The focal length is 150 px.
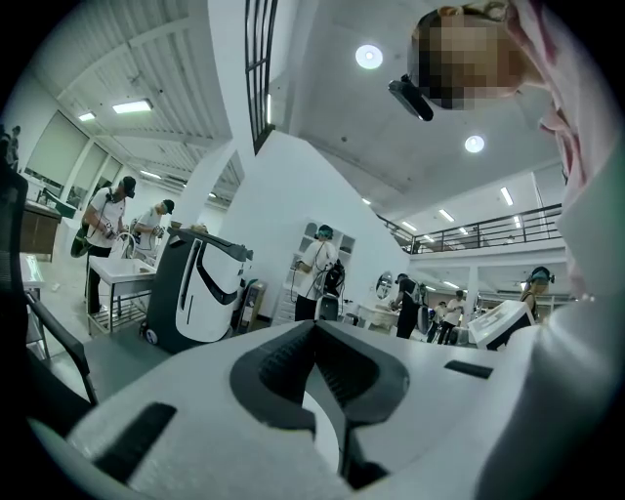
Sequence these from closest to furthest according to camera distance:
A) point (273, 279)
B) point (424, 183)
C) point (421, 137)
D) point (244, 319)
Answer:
1. point (244, 319)
2. point (273, 279)
3. point (421, 137)
4. point (424, 183)

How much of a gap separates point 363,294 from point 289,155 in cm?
303.7

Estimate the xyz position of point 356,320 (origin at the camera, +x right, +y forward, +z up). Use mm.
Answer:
(728, 2199, -1163)

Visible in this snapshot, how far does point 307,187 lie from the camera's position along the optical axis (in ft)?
8.45

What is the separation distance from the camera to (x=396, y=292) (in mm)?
2870

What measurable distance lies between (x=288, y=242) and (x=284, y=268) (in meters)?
0.42

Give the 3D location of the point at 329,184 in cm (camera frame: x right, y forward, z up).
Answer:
(34.0, 269.9, 125.6)

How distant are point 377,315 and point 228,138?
3.43 metres

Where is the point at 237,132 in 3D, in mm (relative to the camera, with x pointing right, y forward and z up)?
(-978, 1525, 1545)

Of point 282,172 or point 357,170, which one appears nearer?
point 282,172

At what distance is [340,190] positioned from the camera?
273.8cm

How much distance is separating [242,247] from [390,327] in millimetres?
2781

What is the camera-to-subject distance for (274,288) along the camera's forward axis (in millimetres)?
2265

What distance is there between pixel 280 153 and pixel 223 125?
4.605 feet

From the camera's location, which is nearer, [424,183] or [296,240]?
[296,240]

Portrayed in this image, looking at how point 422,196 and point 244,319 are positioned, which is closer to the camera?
point 244,319

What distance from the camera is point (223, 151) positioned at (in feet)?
4.76

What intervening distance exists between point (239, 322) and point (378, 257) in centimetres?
262.0

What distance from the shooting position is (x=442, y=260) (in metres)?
3.59

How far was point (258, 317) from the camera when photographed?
2153 millimetres

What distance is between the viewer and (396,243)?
3.03 metres

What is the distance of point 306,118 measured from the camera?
399.6cm

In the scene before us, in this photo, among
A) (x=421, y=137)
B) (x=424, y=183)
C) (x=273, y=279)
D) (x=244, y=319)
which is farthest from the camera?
(x=424, y=183)
